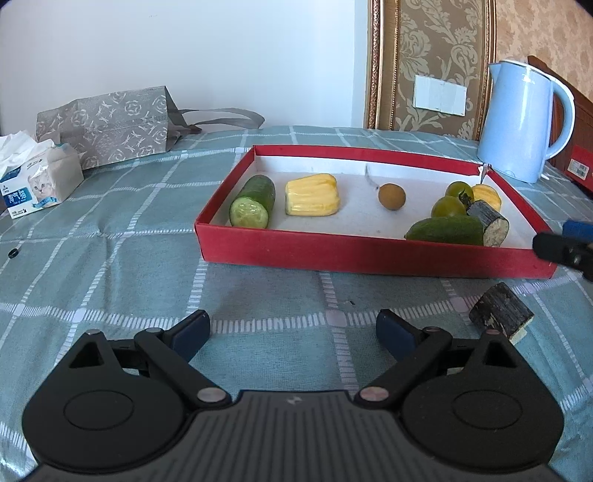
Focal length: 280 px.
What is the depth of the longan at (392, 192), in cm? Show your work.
Real size ≈ 2.6 cm
Opposite edges: (392, 183), (392, 210)
Size in the image = 210 - 183 = 27 px
Distance = focal length · real size / size in the image = 280 · 2.6 / 27 = 27.0 cm
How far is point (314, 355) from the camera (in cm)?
14.1
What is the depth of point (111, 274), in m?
0.187
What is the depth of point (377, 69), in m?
0.530
